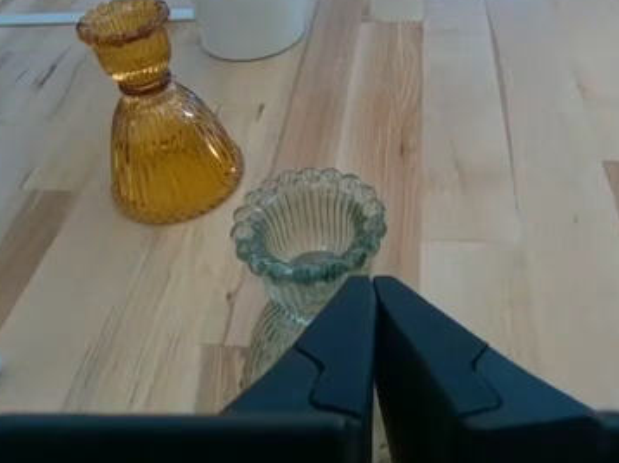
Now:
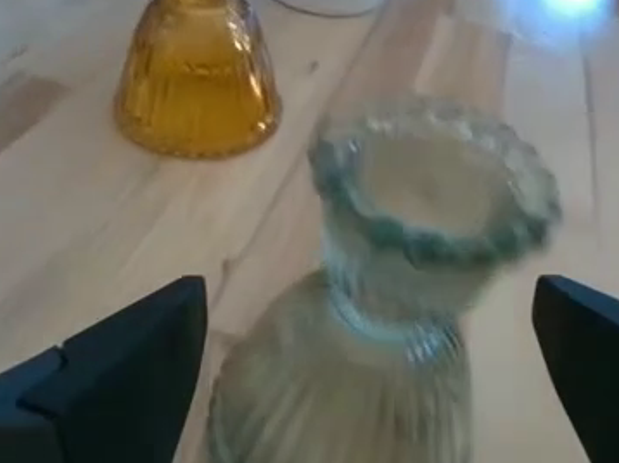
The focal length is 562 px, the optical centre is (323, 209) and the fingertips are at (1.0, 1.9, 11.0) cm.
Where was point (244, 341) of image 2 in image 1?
[248, 349]
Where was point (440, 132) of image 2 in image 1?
[310, 189]
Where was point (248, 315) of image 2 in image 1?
[252, 329]
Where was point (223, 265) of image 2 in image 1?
[227, 297]
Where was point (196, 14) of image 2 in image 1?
[150, 112]
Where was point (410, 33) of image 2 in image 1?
[336, 50]
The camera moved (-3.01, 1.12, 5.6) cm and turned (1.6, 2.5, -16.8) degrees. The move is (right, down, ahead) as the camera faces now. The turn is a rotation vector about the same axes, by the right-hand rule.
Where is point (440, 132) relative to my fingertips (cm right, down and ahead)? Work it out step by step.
Same point in image 1: (310, 189)
Lens distortion: small
Without the rotation = (310, 189) rotated by (-1.6, -2.5, 16.8) degrees = (290, 198)
Disparity in x = 290 - 440 = -150 px
Pixels from centre = 290 - 323 = -33 px
Depth = (focal length * move right - pixels from centre * move ahead) / disparity = (562 * (-3.01) - (-33) * 5.6) / (-150) = (-1691.62 - (-184.8)) / (-150) = -1506.82 / (-150) = 10.0 cm
Right of the camera = (x - centre x) * depth / focal length = (440 - 323) * 10.0 / 562 = 2.1 cm
Down from the camera = (y - centre y) * depth / focal length = (132 - 209) * 10.0 / 562 = -1.4 cm
From the fingertips = (right, down, depth) - fingertips = (2.1, -1.4, 10.0) - (1.0, 1.9, 11.0) = (1.1, -3.3, -1.0) cm
Between the fingers? no
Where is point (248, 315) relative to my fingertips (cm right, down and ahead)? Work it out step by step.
Same point in image 1: (252, 329)
Lens distortion: small
Without the rotation = (252, 329) rotated by (-1.6, -2.5, 16.8) degrees = (192, 317)
Disparity in x = 192 - 248 = -56 px
Pixels from centre = 192 - 323 = -131 px
Depth = (focal length * move right - pixels from centre * move ahead) / disparity = (562 * (-3.01) - (-131) * 5.6) / (-56) = (-1691.62 - (-733.6)) / (-56) = -958.02 / (-56) = 17.1 cm
Right of the camera = (x - centre x) * depth / focal length = (248 - 323) * 17.1 / 562 = -2.3 cm
Down from the camera = (y - centre y) * depth / focal length = (315 - 209) * 17.1 / 562 = 3.2 cm
From the fingertips = (right, down, depth) - fingertips = (-2.3, 3.2, 17.1) - (1.0, 1.9, 11.0) = (-3.3, 1.3, 6.1) cm
Between the fingers? no
